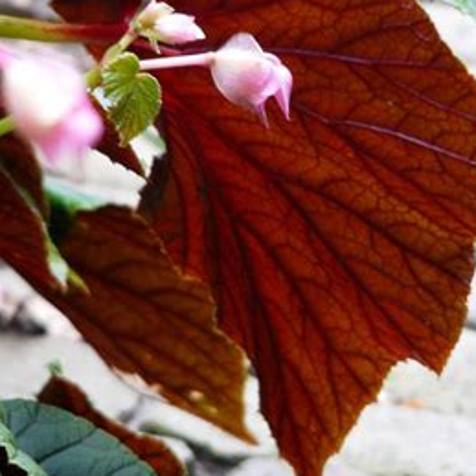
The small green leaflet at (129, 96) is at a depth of 664 millimeters.
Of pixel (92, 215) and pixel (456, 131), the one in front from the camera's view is pixel (456, 131).
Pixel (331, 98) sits 745 millimeters from the camera.
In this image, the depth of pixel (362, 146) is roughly 752 millimeters.
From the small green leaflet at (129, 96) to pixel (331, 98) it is 99 millimeters.
